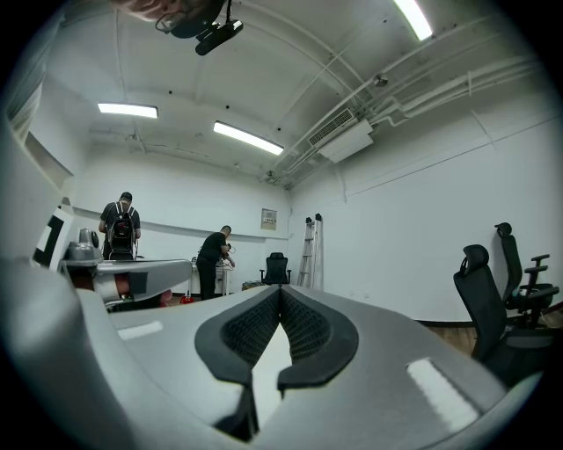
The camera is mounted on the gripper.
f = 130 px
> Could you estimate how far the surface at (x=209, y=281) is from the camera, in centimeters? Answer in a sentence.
The depth of the surface at (x=209, y=281) is 164.3 centimeters.
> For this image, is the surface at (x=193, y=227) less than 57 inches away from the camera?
no
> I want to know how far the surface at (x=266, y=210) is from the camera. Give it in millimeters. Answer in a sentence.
From the viewpoint of this photo, the surface at (x=266, y=210) is 3171 millimeters away.
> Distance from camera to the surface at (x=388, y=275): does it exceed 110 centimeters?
yes
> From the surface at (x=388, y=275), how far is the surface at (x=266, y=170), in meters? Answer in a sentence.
The real-world distance between the surface at (x=388, y=275) and the surface at (x=266, y=170) is approximately 2.957 meters.
